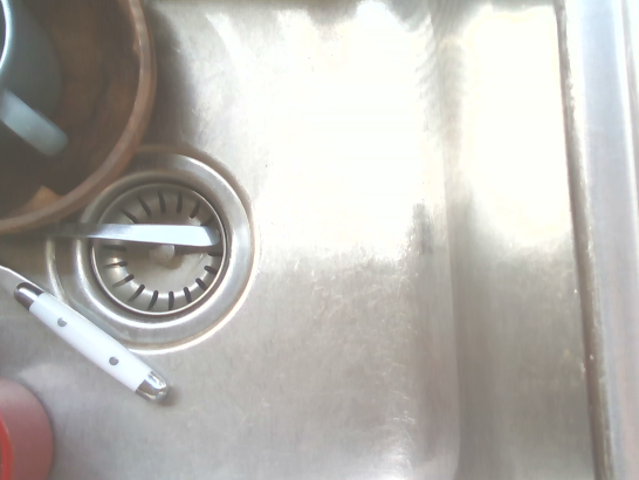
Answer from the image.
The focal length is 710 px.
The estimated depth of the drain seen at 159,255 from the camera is 16 inches.
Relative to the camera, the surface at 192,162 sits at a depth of 16 inches.
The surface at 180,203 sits 17 inches from the camera.
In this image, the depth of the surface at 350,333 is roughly 16 inches.
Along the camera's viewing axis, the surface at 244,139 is 16 inches out.
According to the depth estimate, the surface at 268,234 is 16 inches from the camera.
